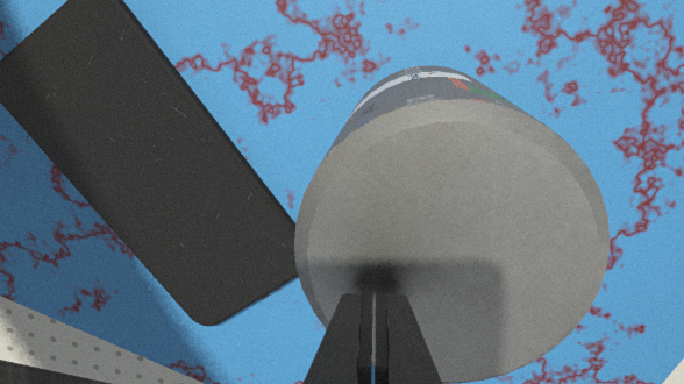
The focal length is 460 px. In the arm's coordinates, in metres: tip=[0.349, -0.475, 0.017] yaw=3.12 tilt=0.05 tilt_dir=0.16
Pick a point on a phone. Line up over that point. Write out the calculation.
Phone: pixel (149, 156)
Going straight down, the gripper lands at: (374, 296)
Error right in the picture ≈ -0.110 m
Error up in the picture ≈ 0.004 m
Picture right, in the arm's axes = (cos(yaw), sin(yaw)) = (cos(3.12), sin(3.12)) = (-1.000, 0.022)
Picture up, in the arm's axes = (-sin(yaw), cos(yaw)) = (-0.022, -1.000)
Move = error right × picture right + error up × picture up = -0.110 × (-1.000, 0.022) + 0.004 × (-0.022, -1.000) = (0.110, -0.006) m
Goal = tip + move = (0.349, -0.475) + (0.110, -0.006) = (0.459, -0.481) m
Distance to move = √(0.110² + (-0.006)²) = 0.110 m
Lined up before the move (within 0.02 m)? 0.110 ≥ 0.02, so no
